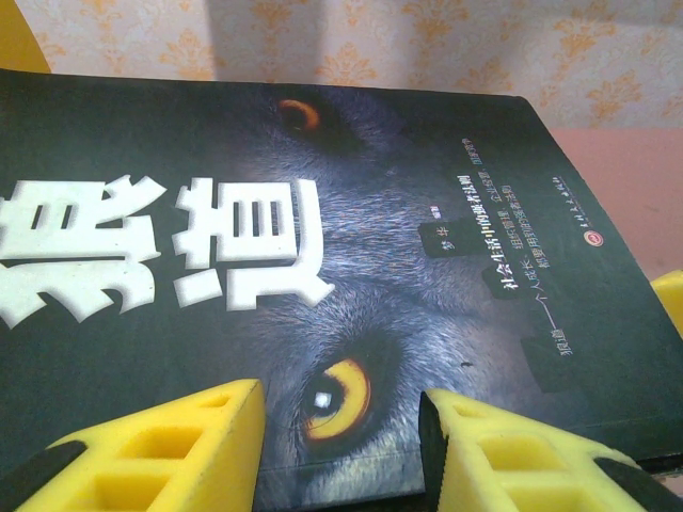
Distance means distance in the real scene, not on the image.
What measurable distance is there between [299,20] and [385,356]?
0.350 meters

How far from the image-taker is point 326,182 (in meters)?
0.141

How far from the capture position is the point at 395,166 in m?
0.150

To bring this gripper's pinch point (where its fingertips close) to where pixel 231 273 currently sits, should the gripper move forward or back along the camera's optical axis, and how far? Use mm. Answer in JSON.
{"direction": "forward", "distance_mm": 23}

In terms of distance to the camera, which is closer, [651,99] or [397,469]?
[397,469]

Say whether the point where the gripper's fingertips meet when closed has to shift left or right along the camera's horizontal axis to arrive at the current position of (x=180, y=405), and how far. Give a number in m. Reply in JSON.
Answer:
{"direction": "left", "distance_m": 0.032}

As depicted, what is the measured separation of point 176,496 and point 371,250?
0.087m

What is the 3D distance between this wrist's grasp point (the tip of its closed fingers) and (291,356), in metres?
0.020

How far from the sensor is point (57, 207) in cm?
12.1

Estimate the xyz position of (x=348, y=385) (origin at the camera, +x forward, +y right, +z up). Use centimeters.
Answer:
(10.3, 0.3, -3.2)

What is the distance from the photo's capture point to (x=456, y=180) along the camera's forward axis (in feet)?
0.490

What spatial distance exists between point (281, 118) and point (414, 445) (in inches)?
4.67

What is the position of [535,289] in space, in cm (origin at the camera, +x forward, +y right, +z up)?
(12.7, 6.0, -1.0)

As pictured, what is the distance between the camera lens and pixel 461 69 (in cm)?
40.8

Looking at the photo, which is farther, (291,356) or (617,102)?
(617,102)

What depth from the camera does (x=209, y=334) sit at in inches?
4.19

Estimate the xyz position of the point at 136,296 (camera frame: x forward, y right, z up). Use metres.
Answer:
(0.110, -0.053, -0.010)

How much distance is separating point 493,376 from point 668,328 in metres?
0.061

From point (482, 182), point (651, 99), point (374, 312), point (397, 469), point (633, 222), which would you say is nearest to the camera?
point (397, 469)

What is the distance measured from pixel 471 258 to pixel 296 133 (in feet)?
0.249

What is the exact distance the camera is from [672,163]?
24.7cm

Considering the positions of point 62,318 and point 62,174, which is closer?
point 62,318

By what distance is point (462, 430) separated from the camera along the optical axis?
2.78 inches

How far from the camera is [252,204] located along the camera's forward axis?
13.2cm

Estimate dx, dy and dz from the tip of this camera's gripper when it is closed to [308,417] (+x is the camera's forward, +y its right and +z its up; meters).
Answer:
(0.005, -0.008, -0.003)

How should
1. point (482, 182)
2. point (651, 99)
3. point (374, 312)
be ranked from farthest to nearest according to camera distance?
point (651, 99), point (482, 182), point (374, 312)

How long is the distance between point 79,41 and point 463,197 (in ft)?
1.292
